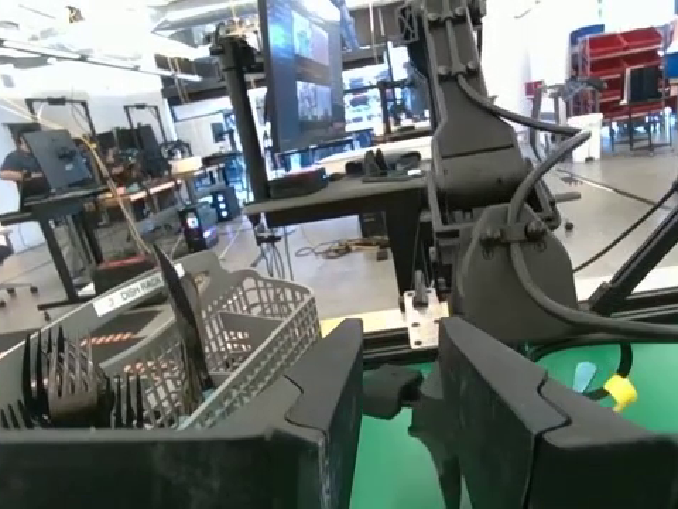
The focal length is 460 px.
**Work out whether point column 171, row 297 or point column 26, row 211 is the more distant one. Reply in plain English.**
Between point column 171, row 297 and point column 26, row 211, the object deeper in the scene is point column 26, row 211.

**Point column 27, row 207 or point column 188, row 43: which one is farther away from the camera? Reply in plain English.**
From the camera's viewpoint, the farther of point column 27, row 207 and point column 188, row 43 is point column 188, row 43.

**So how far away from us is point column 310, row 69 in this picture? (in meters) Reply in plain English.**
The distance between the camera and point column 310, row 69 comes out to 1.21 m.

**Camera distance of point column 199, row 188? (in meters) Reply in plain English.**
Measured from the camera, point column 199, row 188 is 5.13 m away.

